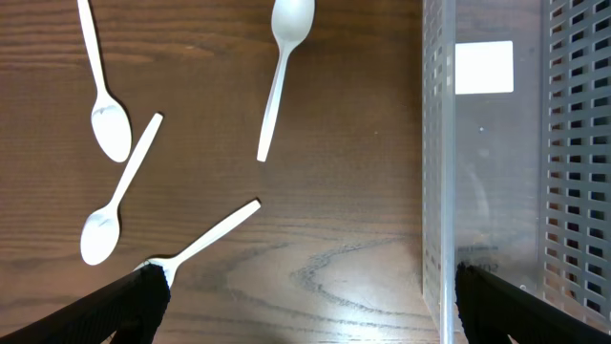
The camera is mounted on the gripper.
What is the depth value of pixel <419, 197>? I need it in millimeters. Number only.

286

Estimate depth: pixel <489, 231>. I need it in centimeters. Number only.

28.2

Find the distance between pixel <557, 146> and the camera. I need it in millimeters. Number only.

257

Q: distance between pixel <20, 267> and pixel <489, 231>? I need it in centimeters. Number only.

46.7

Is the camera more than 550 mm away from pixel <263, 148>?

no

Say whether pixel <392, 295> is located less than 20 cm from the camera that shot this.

no

